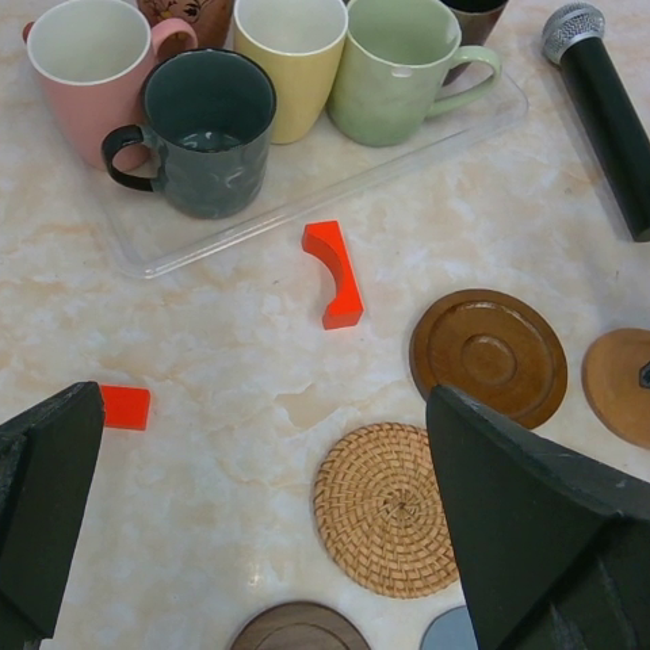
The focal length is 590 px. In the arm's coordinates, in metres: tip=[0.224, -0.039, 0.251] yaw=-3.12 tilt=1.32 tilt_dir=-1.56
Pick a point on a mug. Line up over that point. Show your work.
Mug: pixel (209, 91)
Where the gripper would land: (240, 524)
Offset right in the image ≈ -0.031 m
Offset up in the image ≈ 0.295 m
Image right, in the arm's axes = (cos(yaw), sin(yaw)) = (cos(-3.12), sin(-3.12)) = (-1.000, -0.022)
Image up, in the arm's axes = (-sin(yaw), cos(yaw)) = (0.022, -1.000)
Move = offset right · image right + offset up · image up = -0.031 · (-1.000, -0.022) + 0.295 · (0.022, -1.000) = (0.037, -0.294) m
Target = tip + move = (0.224, -0.039) + (0.037, -0.294) = (0.261, -0.333) m
Length of the move = √(0.037² + (-0.294)²) = 0.296 m
Lined up to begin with (within 0.02 m)? 0.296 ≥ 0.02, so no
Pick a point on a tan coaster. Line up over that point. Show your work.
Tan coaster: pixel (379, 517)
Where the gripper would land: (240, 524)
Offset right in the image ≈ 0.087 m
Offset up in the image ≈ 0.003 m
Image right, in the arm's axes = (cos(yaw), sin(yaw)) = (cos(-3.12), sin(-3.12)) = (-1.000, -0.022)
Image up, in the arm's axes = (-sin(yaw), cos(yaw)) = (0.022, -1.000)
Move = offset right · image right + offset up · image up = 0.087 · (-1.000, -0.022) + 0.003 · (0.022, -1.000) = (-0.087, -0.005) m
Target = tip + move = (0.224, -0.039) + (-0.087, -0.005) = (0.137, -0.044) m
Length of the move = √((-0.087)² + (-0.005)²) = 0.087 m
Lined up to begin with (within 0.02 m)? 0.087 ≥ 0.02, so no
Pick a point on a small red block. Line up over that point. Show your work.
Small red block: pixel (125, 400)
Where the gripper would land: (240, 524)
Offset right in the image ≈ -0.076 m
Offset up in the image ≈ 0.074 m
Image right, in the arm's axes = (cos(yaw), sin(yaw)) = (cos(-3.12), sin(-3.12)) = (-1.000, -0.022)
Image up, in the arm's axes = (-sin(yaw), cos(yaw)) = (0.022, -1.000)
Move = offset right · image right + offset up · image up = -0.076 · (-1.000, -0.022) + 0.074 · (0.022, -1.000) = (0.078, -0.072) m
Target = tip + move = (0.224, -0.039) + (0.078, -0.072) = (0.302, -0.111) m
Length of the move = √(0.078² + (-0.072)²) = 0.106 m
Lined up to begin with (within 0.02 m)? 0.106 ≥ 0.02, so no
